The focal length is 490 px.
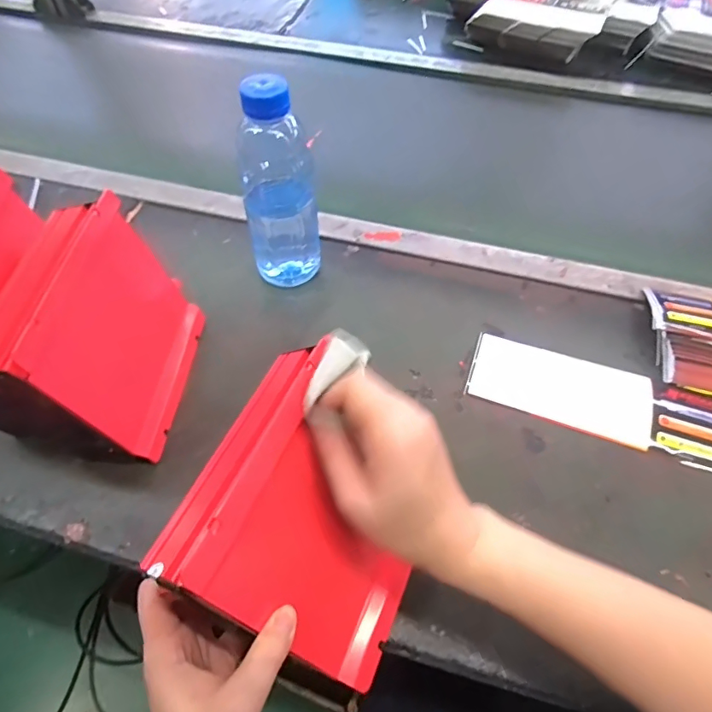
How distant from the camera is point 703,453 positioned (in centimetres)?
44.3

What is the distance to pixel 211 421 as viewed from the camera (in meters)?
0.477

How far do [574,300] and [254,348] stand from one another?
1.152ft

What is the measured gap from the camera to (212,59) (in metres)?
0.833

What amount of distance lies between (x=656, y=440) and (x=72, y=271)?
511mm

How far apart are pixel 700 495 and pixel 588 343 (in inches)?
6.73

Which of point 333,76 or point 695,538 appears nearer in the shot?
point 695,538

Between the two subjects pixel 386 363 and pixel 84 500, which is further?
pixel 386 363

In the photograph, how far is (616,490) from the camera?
0.430 m

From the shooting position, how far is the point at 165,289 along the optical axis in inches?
18.56

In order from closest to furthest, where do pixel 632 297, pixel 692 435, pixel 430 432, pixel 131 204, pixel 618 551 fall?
pixel 430 432 < pixel 618 551 < pixel 692 435 < pixel 632 297 < pixel 131 204

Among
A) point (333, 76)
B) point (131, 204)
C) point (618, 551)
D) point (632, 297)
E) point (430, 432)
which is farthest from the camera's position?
point (333, 76)

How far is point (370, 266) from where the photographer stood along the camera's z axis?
0.570 meters

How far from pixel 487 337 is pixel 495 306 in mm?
47

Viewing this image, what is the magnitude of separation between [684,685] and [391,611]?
0.174 meters

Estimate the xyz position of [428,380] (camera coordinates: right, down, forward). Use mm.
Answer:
(72, 24, 493)

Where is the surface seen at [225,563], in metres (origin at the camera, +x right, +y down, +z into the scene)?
(-0.069, 0.110, 0.263)

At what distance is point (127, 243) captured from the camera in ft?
1.383

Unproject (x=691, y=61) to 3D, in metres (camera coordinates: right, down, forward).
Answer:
(0.531, -0.465, 0.779)

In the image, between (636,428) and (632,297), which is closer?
(636,428)

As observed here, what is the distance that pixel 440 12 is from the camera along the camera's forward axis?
93.0 centimetres

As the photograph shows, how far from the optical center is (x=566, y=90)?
2.590 feet

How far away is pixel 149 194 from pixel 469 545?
1.879ft
